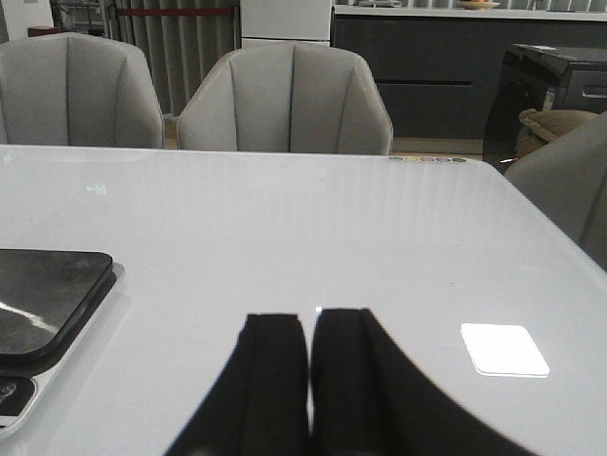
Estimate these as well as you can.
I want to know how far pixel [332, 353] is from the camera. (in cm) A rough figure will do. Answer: 11
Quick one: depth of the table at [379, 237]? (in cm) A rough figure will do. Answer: 58
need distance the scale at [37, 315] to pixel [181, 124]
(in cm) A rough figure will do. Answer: 76
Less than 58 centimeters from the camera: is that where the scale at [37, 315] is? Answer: yes
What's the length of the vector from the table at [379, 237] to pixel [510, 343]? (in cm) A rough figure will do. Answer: 20
